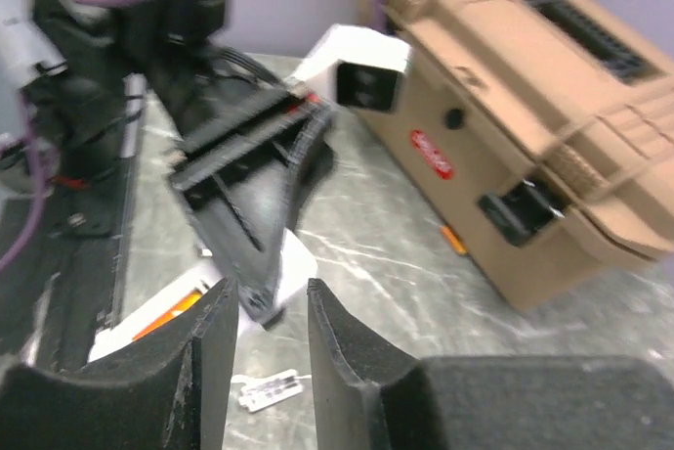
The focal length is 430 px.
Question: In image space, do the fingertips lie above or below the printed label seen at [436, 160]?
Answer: Below.

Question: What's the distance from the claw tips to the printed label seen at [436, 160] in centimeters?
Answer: 43.0 cm.

